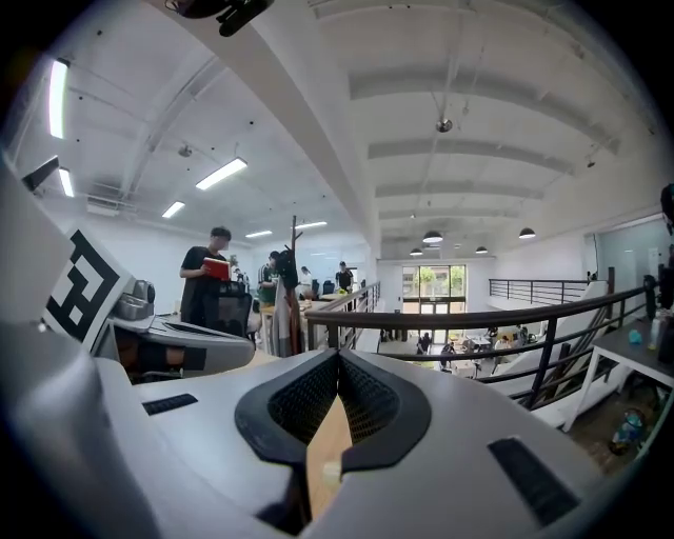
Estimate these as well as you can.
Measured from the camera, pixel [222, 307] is 133.4 centimeters away.
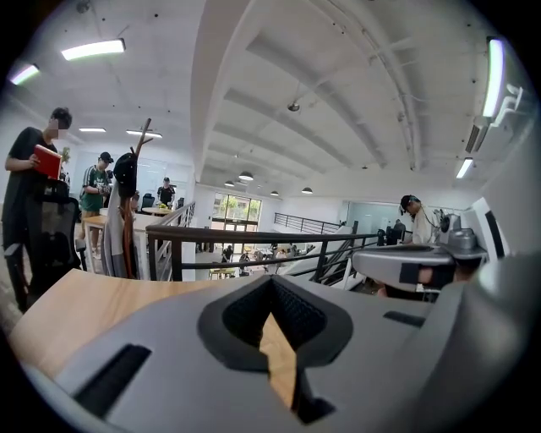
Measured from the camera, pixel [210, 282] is 61.1 centimeters away.
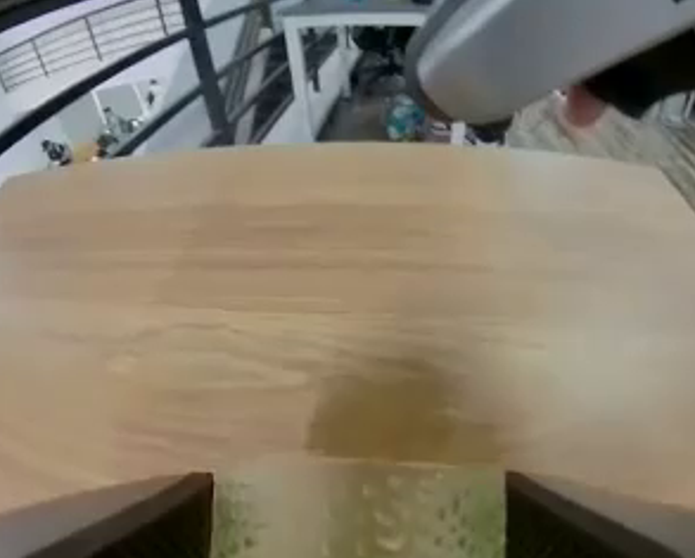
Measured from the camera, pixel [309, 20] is 125.1 centimeters away.
